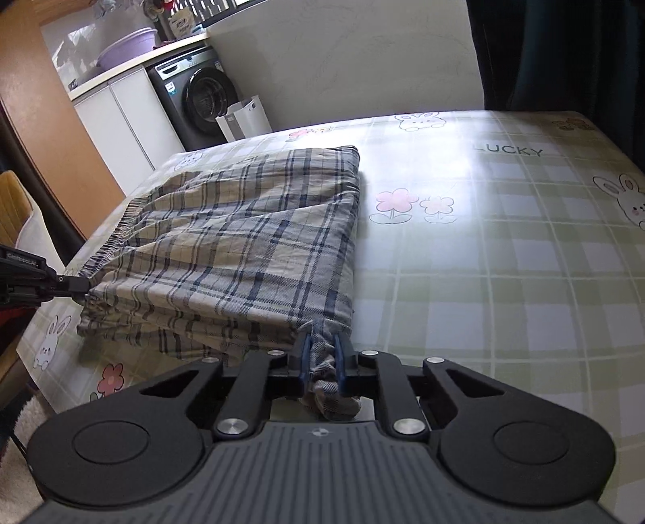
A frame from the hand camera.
### What depth would a depth sensor at the camera report for the surface at (x=460, y=274) in centimeters? Round it. Digits only.
20

### Any fabric in view? (yes/no)
Yes

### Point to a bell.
Not in frame

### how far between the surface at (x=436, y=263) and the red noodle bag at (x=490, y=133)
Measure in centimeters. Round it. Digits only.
Red noodle bag not found

### What depth does the camera see the surface at (x=365, y=454) at in centimeters? Round it. Digits only.
5

